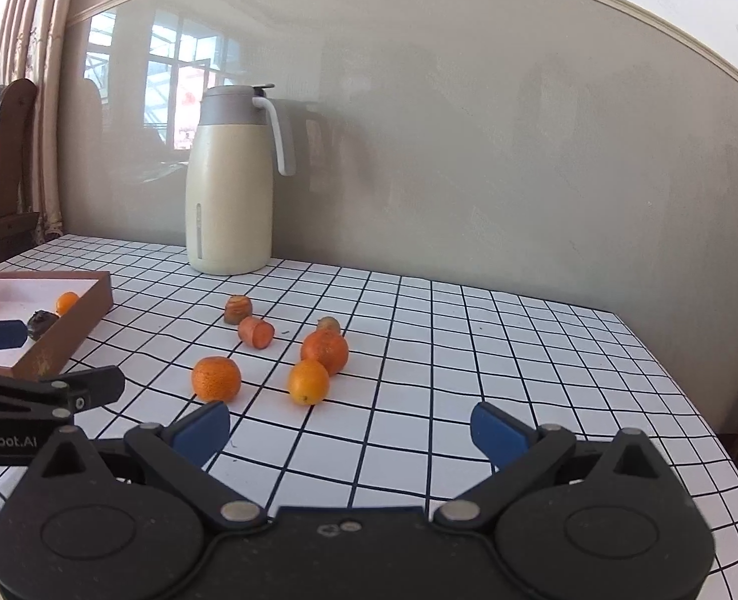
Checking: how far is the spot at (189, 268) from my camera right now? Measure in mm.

About 536mm.

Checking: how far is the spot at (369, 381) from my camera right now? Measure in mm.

About 334mm.

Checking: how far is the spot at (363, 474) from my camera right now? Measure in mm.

About 233mm.

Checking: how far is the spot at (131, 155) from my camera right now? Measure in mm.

About 618mm.

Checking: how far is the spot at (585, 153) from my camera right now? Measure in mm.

About 506mm.

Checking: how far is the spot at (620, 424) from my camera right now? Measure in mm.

About 294mm.

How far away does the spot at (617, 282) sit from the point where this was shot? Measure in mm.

About 570mm.

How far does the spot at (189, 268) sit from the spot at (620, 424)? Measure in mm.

About 607mm.

